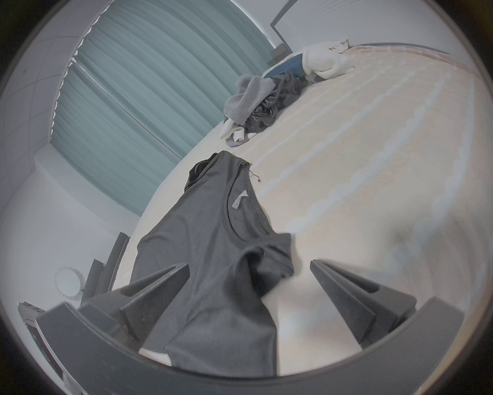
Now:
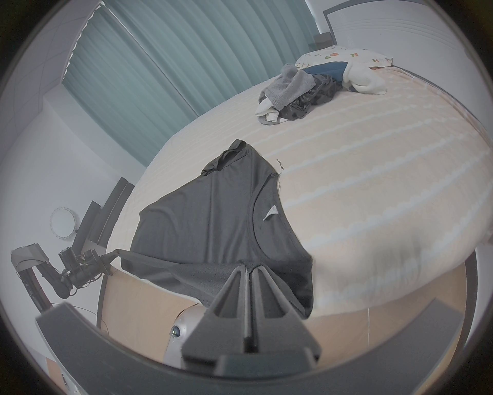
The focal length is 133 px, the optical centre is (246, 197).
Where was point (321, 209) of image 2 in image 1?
[327, 243]
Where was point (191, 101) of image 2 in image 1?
[172, 145]
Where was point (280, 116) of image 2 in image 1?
[246, 131]
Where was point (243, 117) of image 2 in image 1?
[215, 147]
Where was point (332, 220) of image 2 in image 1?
[352, 259]
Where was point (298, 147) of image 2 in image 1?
[271, 157]
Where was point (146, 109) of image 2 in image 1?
[132, 162]
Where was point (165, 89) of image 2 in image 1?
[146, 139]
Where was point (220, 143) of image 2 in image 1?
hidden
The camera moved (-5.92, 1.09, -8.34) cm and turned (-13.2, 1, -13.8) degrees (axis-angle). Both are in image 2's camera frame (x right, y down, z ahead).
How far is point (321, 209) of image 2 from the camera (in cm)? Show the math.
Match in image 1: (327, 243)
Lens distortion: too large to triangulate
Depth ~ 18.9 cm
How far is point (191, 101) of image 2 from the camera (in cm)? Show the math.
Match in image 1: (172, 145)
Lens distortion: too large to triangulate
Depth ~ 134.1 cm
